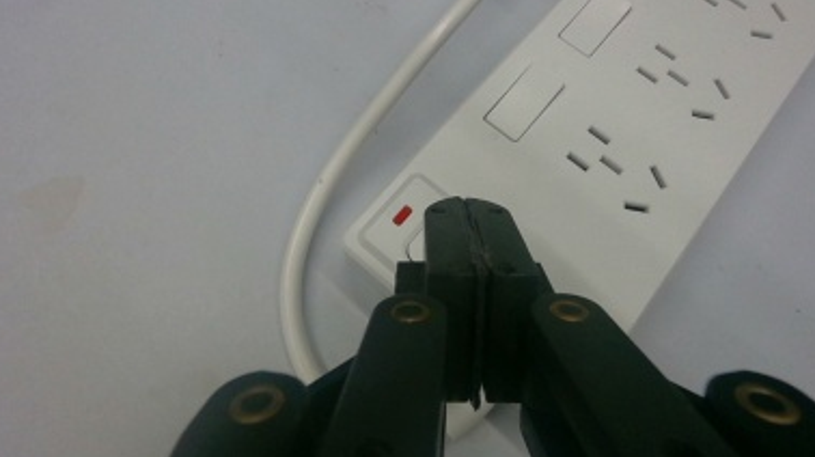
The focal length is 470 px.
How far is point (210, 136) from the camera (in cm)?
17.8
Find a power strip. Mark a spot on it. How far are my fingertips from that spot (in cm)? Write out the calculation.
Where the fingertips would meet: at (458, 235), depth ≈ 11.2 cm
Power strip: at (602, 136), depth ≈ 15.6 cm
Forward = object depth - fingertip depth = 15.6 - 11.2 = 4.4 cm
Right of the fingertips ≈ 5.1 cm
Down from the fingertips ≈ -3.0 cm
Total distance = sqrt(forward^2 + right^2 + down^2) = sqrt(4.4^2 + 5.1^2 + (-3.0)^2) = 7.4 cm
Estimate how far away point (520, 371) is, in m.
0.08
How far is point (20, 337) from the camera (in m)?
0.15
